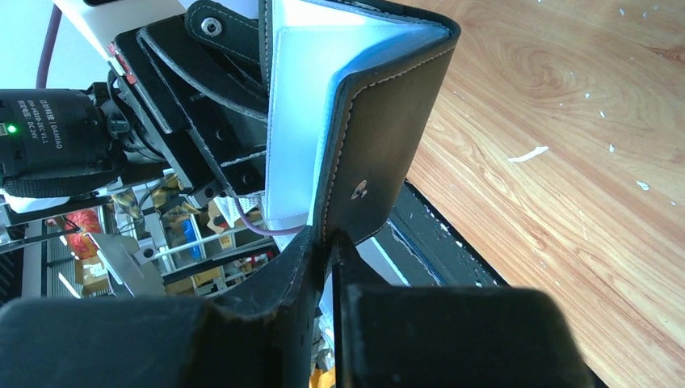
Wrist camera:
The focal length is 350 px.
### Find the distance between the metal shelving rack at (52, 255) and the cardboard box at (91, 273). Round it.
Approximately 48 cm.

